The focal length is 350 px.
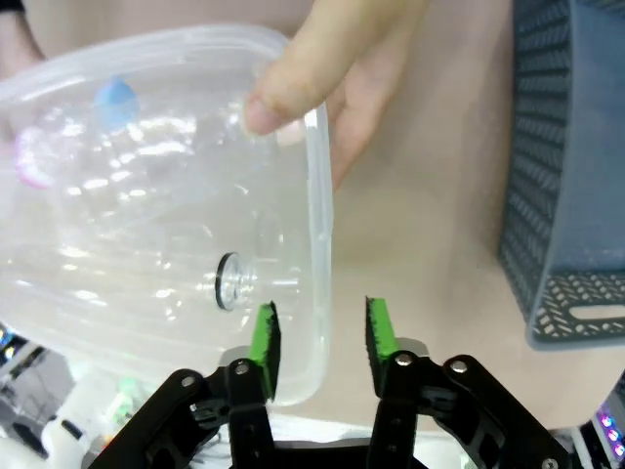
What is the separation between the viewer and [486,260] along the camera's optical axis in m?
0.34

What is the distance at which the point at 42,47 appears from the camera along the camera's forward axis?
312 millimetres

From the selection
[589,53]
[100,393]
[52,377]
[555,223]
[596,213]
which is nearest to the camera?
[555,223]

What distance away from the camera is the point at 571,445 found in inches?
61.00

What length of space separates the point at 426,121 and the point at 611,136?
208 mm

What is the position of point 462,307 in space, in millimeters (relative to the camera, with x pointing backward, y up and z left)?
(-364, -73, -165)

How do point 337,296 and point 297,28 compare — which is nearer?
point 297,28

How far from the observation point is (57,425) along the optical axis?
567mm

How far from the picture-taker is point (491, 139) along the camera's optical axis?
0.29 m

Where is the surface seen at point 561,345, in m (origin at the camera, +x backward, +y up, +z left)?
(-0.226, -0.083, -0.198)

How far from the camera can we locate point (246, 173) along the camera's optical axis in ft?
0.94

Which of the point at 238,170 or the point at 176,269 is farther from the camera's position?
the point at 176,269

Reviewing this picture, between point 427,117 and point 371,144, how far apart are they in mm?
57

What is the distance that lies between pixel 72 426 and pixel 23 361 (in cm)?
154.5

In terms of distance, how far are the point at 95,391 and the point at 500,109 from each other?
0.95 metres

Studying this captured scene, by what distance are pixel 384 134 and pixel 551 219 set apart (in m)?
0.16

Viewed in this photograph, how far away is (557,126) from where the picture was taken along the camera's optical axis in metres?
0.19

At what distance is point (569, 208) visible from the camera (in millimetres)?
298

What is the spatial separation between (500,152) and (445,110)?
0.07 metres

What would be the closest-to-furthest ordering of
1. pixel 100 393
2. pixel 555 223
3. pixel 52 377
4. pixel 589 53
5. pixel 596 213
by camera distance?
pixel 555 223 → pixel 589 53 → pixel 596 213 → pixel 100 393 → pixel 52 377

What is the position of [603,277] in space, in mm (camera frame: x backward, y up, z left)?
(-304, -40, -328)

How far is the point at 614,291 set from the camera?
0.28m

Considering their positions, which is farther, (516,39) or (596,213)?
(596,213)
